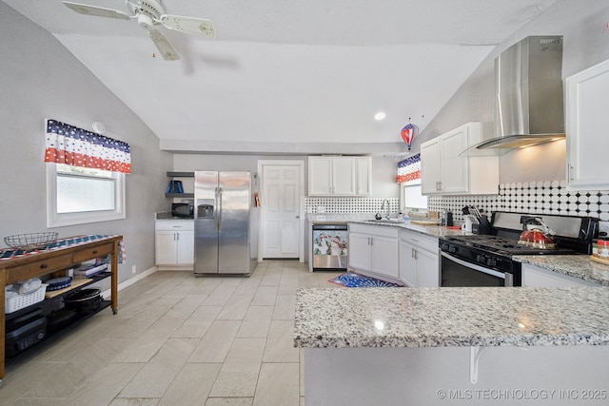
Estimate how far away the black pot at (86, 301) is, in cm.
235.0
